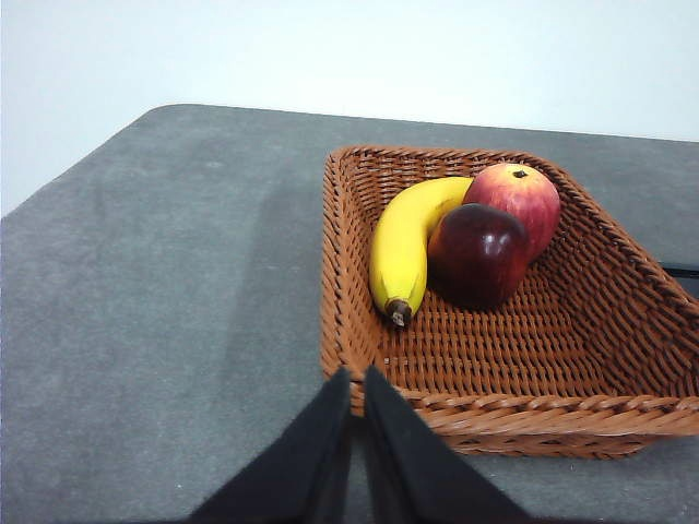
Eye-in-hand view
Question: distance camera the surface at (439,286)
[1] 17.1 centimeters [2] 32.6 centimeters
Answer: [2] 32.6 centimeters

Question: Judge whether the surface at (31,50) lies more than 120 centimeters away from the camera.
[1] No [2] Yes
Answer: [1] No

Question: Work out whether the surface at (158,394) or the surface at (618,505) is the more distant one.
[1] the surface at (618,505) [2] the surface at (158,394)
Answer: [2] the surface at (158,394)

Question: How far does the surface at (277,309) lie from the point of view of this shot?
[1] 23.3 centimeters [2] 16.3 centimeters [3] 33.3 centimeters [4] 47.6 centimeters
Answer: [3] 33.3 centimeters

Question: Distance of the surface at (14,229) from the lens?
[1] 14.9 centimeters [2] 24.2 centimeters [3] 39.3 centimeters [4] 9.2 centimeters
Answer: [3] 39.3 centimeters

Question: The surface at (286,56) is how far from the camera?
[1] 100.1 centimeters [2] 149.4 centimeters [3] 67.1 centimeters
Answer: [3] 67.1 centimeters

